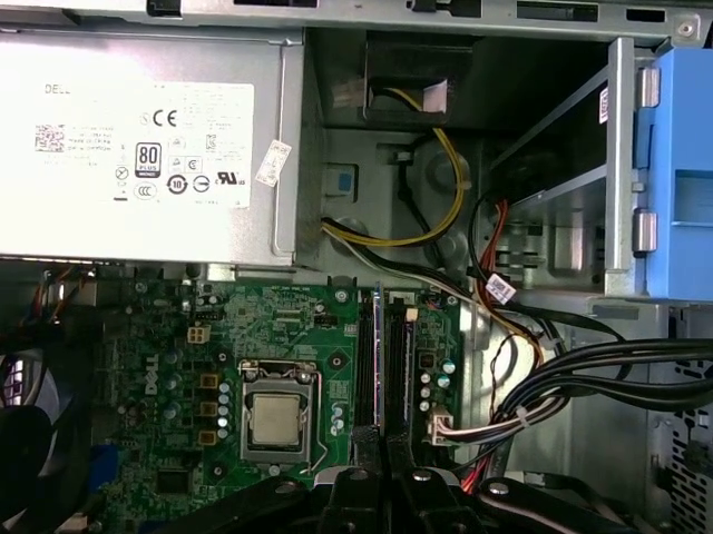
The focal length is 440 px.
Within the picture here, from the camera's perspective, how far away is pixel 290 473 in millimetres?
286

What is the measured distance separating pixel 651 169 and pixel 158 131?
16.7 cm

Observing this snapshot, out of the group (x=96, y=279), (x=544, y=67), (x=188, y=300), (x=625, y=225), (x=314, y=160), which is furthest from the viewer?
(x=188, y=300)

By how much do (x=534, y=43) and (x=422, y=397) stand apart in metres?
0.206

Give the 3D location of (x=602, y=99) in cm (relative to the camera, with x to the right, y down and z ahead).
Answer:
(9.0, -6.3, 15.9)

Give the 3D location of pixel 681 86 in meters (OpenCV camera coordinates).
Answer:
(0.104, -0.059, 0.139)

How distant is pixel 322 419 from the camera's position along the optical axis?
28.7 cm

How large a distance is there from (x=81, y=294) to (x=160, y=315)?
0.048 meters

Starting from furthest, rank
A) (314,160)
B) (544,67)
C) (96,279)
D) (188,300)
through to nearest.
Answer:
(188,300), (96,279), (314,160), (544,67)

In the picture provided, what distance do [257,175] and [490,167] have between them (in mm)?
195

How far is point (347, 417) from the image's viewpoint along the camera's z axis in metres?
0.288

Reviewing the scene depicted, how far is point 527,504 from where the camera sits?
9.6 centimetres

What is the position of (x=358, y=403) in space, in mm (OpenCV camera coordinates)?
(2, 84, 283)

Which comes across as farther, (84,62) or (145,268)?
(145,268)

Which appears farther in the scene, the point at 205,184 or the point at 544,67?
the point at 544,67

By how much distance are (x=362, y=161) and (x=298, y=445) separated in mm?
193

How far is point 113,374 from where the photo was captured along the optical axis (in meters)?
0.288

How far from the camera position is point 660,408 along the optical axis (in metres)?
0.190

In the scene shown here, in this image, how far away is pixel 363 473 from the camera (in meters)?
0.113

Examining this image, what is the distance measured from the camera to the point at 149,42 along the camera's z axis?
149mm

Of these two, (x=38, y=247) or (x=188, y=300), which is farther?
(x=188, y=300)

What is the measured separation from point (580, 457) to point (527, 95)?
249 mm

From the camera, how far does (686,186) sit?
0.466 feet
